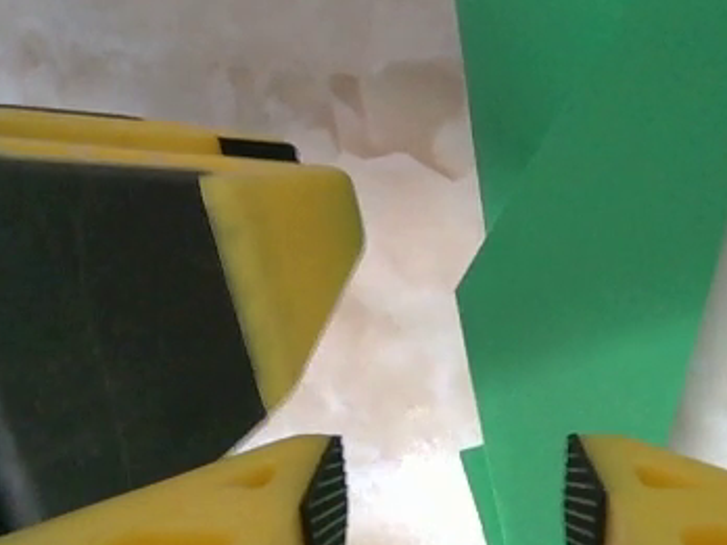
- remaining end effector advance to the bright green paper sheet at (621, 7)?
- 10.6 cm.
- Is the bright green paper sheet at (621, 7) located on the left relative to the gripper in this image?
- No.
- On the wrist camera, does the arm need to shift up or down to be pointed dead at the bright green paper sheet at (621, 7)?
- Up.
